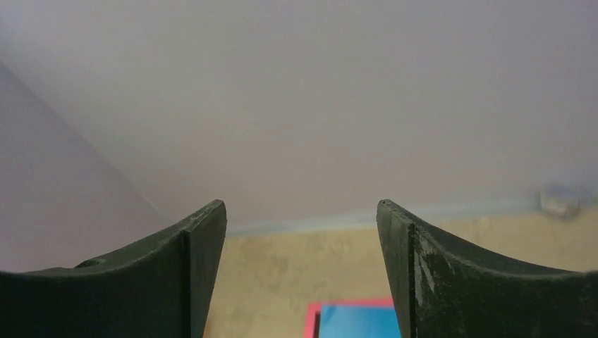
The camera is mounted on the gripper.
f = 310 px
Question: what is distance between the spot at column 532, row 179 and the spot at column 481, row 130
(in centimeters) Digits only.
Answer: 16.2

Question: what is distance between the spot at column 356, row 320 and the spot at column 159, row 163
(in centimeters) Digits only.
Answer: 64.3

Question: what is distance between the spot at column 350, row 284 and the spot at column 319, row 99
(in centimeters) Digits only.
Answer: 40.1

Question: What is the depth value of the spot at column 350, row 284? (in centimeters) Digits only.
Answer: 67.0

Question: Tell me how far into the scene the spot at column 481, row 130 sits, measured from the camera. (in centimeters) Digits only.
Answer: 55.5

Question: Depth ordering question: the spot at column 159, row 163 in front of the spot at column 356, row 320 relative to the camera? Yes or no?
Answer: no

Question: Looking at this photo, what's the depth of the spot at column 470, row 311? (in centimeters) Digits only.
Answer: 6.6

